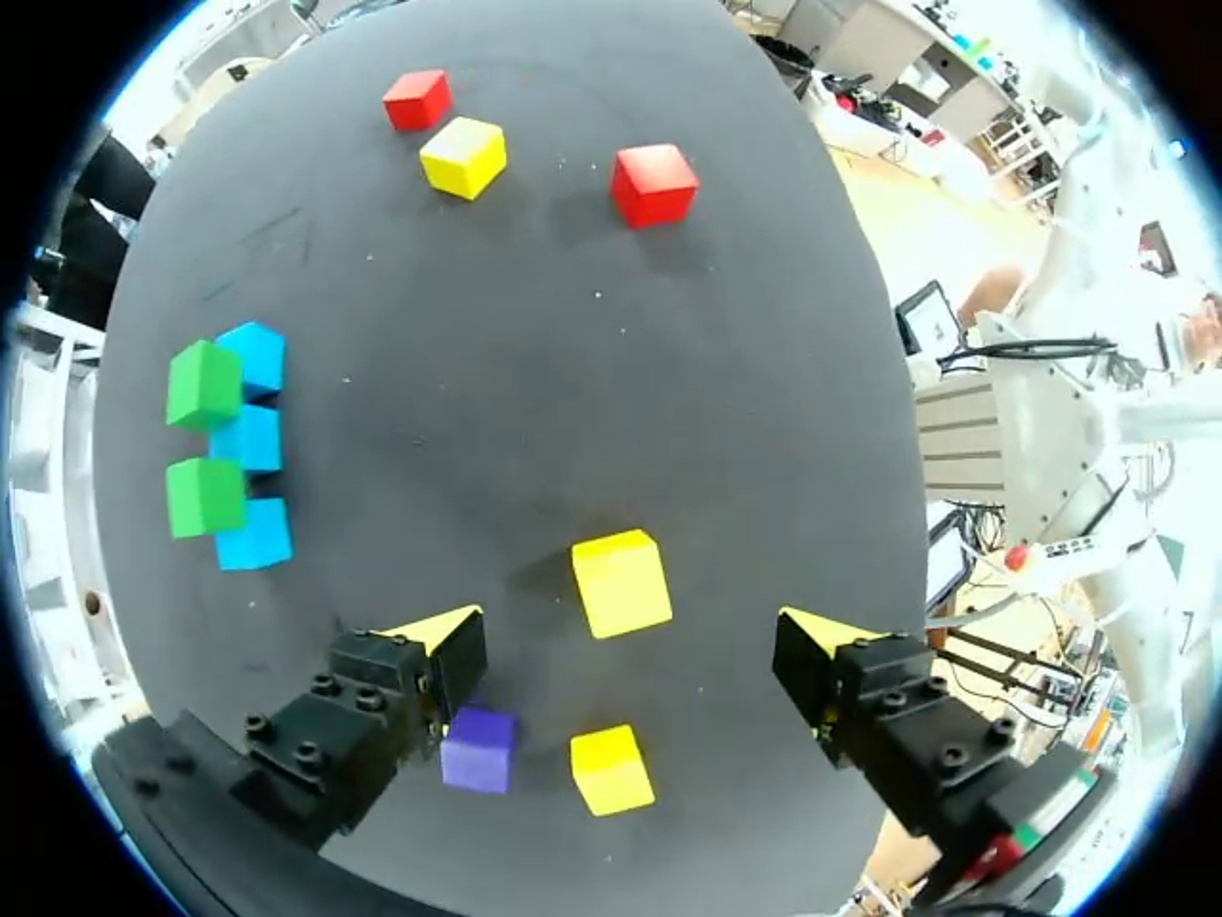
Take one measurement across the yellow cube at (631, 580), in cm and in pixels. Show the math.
Actual size ≈ 3.0 cm
Opposite edges: (579, 594), (663, 573)
Size in the image = √((663 − 579)² + (594 − 573)²) = 87 px
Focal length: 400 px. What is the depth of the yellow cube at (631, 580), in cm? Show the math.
Distance from the camera = focal length × actual size ÷ size in the image = 400 × 3.0 ÷ 87 = 13.8 cm
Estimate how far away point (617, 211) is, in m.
0.173
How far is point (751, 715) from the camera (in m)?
0.176
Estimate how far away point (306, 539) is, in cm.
14.5
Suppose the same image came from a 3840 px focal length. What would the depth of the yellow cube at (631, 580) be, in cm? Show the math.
Distance from the camera = focal length × actual size ÷ size in the image = 3840 × 3.0 ÷ 87 = 132.4 cm
